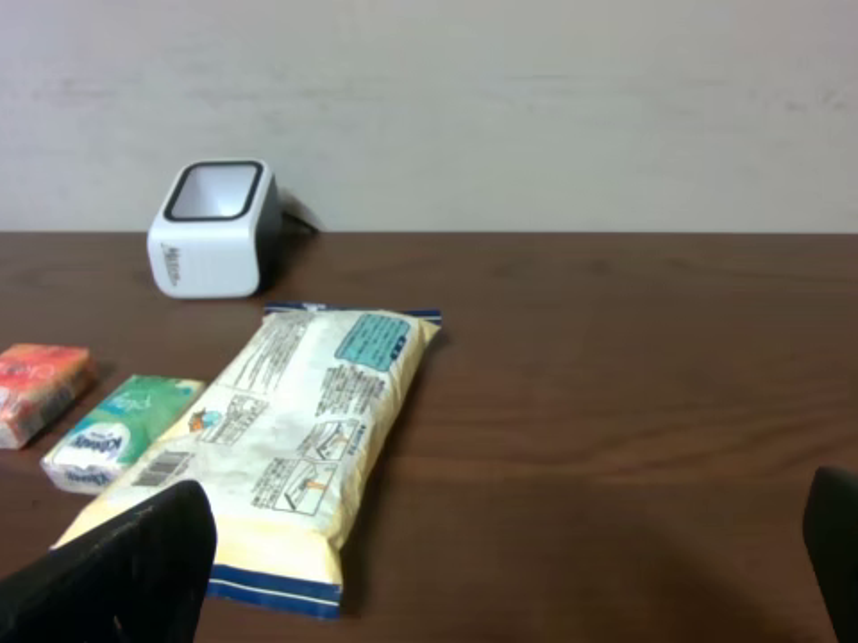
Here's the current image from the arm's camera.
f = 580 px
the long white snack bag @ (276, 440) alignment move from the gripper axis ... left by 0.11 m, down by 0.11 m
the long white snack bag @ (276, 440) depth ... 0.29 m
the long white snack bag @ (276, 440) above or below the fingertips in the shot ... above
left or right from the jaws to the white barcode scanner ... left
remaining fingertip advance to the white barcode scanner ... 0.38 m
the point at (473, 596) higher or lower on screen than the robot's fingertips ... lower
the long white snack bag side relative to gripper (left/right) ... left
